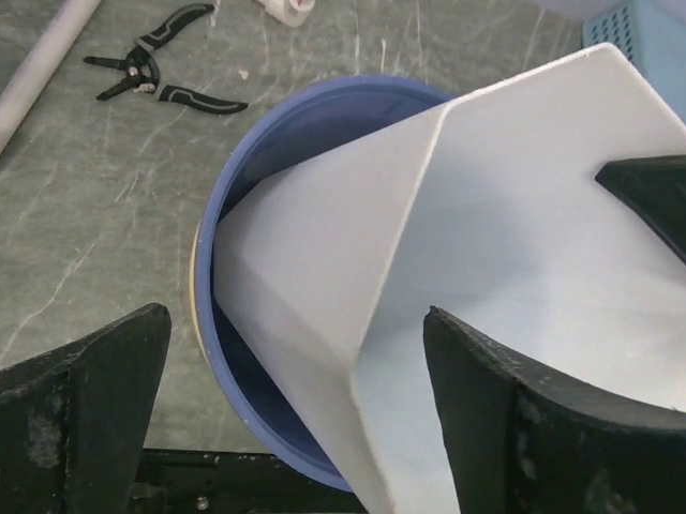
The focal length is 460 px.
Turning the photo upside down by spinning it 180 degrees, on which side would the white container @ (452, 214) appear, left or right?
A) left
B) right
A)
In an upside-down mirrored copy of this picture, flipped only top to bottom, which half holds the part of the white container @ (452, 214): right or left?
A) left
B) right
B)
